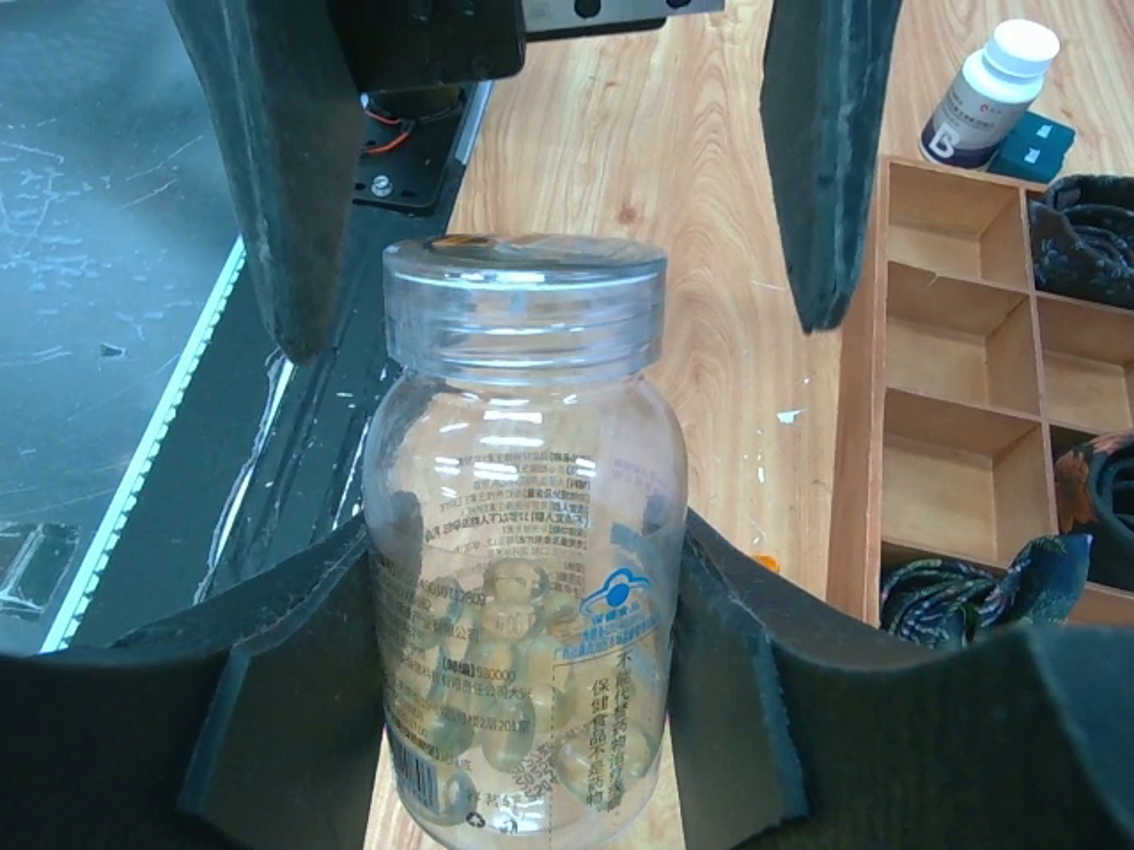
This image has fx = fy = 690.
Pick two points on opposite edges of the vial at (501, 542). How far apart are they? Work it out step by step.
True size ≈ 4.5 cm
Edges: (371, 542), (681, 542)
Size in the image = 681 - 371 = 310 px
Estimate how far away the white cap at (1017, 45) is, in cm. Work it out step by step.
True size ≈ 3.9 cm
Edges: (994, 31), (1050, 65)
Size in the image = √((1050 - 994)² + (65 - 31)²) = 66 px
Distance = focal length × true size / size in the image = 690 × 3.9 / 66 = 40.8 cm
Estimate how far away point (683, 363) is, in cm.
41.2
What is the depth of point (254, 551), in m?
0.352
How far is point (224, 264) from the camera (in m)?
0.429
